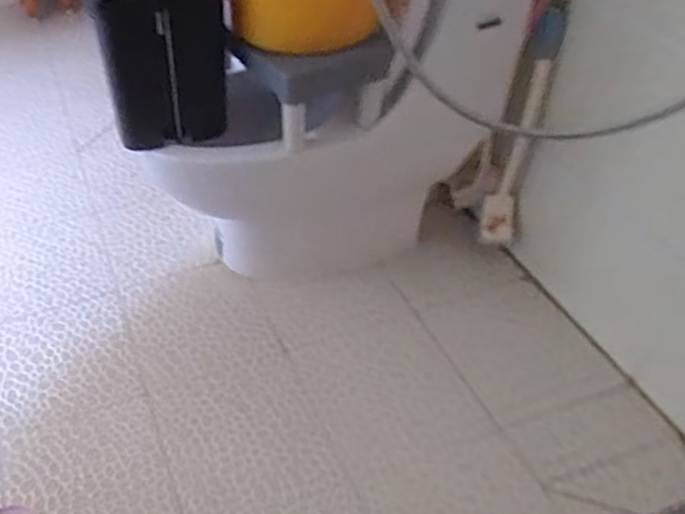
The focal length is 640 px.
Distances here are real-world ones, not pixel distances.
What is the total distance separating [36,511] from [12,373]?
1.082 ft

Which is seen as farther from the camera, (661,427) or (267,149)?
(661,427)

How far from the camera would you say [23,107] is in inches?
80.08

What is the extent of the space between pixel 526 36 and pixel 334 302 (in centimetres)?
64.4

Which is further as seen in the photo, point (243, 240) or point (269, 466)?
point (243, 240)

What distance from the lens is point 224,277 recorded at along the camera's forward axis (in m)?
1.50

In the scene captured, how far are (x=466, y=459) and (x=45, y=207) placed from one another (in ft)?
4.01

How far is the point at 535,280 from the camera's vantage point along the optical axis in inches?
59.91

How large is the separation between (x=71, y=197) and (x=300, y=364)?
847 mm

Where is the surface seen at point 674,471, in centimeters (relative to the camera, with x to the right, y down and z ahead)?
(56.3, 37.8, 128.3)

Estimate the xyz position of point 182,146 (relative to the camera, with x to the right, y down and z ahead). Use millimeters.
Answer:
(-307, -211, 1187)

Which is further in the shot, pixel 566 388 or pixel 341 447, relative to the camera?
pixel 566 388

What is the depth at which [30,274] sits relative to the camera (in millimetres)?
1482

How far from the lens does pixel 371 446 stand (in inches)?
48.97

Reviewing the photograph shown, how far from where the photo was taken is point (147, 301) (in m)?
1.44

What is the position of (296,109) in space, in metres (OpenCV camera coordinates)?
(-0.084, -0.254, 1.115)

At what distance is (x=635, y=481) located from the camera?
1262mm

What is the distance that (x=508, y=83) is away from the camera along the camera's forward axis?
1339 mm

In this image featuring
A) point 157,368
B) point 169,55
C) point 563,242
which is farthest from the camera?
point 563,242

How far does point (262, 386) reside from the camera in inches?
51.45

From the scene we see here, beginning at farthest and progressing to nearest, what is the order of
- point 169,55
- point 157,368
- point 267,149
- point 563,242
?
point 563,242
point 157,368
point 267,149
point 169,55

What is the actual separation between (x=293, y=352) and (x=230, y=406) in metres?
0.19

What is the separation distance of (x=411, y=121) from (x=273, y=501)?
71.3 cm
